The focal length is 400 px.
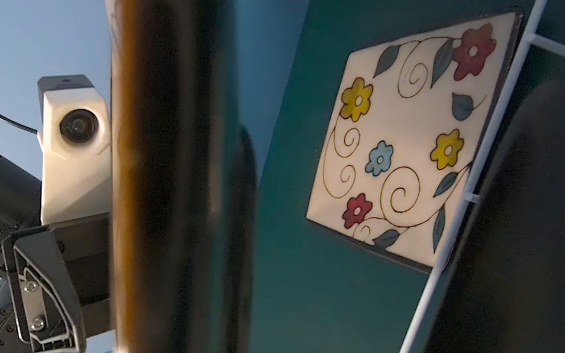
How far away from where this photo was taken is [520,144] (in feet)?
0.437

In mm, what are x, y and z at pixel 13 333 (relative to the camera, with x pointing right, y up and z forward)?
(-211, -116, 269)

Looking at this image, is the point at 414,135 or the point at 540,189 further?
the point at 414,135

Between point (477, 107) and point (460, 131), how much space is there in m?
0.022

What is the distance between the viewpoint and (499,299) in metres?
0.128

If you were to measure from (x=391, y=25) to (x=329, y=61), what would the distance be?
0.116 meters

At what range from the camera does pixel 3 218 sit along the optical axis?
9.60 inches

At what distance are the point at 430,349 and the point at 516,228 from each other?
42mm

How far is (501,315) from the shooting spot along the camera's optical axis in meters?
0.128

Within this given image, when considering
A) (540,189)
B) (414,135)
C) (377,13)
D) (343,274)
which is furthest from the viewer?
(377,13)

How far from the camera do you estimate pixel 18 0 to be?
1.798 ft

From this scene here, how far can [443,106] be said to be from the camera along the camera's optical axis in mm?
421

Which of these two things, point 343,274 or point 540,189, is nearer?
point 540,189

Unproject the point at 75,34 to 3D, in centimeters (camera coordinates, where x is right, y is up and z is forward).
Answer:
(-32.7, 21.2, 59.4)

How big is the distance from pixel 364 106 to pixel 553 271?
40.0 cm

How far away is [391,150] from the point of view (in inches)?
18.14

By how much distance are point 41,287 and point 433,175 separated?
1.125 ft

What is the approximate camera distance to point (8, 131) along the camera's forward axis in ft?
1.848

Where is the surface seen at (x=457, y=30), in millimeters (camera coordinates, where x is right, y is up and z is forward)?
(152, 123, 426)

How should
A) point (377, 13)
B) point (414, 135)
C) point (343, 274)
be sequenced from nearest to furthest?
point (414, 135) < point (343, 274) < point (377, 13)

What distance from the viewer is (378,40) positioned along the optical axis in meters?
0.531

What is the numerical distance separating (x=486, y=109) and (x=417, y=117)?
0.076 metres
